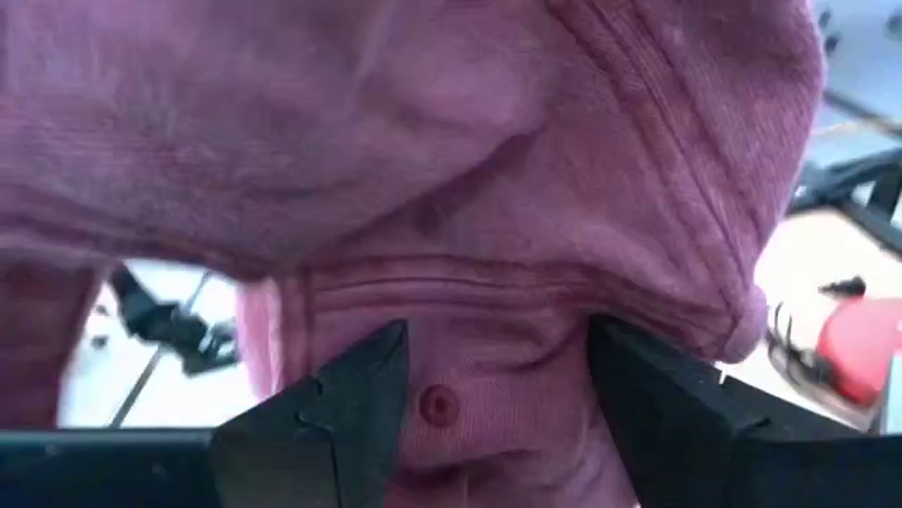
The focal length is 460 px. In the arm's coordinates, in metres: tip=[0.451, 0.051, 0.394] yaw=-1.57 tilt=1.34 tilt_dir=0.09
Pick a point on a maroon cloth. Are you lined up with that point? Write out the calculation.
Maroon cloth: pixel (486, 168)
Spot straight below the gripper: (498, 336)
Gap right in the picture ≈ 0.010 m (as if seen from straight overhead; perspective puts the point's pixel left of the landing spot)
Gap up in the picture ≈ 0.012 m
Picture right, in the arm's axes = (cos(yaw), sin(yaw)) = (cos(-1.57), sin(-1.57)) = (0.001, -1.000)
Picture up, in the arm's axes = (-sin(yaw), cos(yaw)) = (1.000, 0.001)
Move = gap right × picture right + gap up × picture up = 0.010 × (0.001, -1.000) + 0.012 × (1.000, 0.001) = (0.012, -0.010) m
New position = tip + move = (0.451, 0.051) + (0.012, -0.010) = (0.463, 0.041) m
Distance to move = √(0.012² + (-0.010)²) = 0.016 m
Lined up (within 0.02 m)? 0.016 < 0.02, so yes
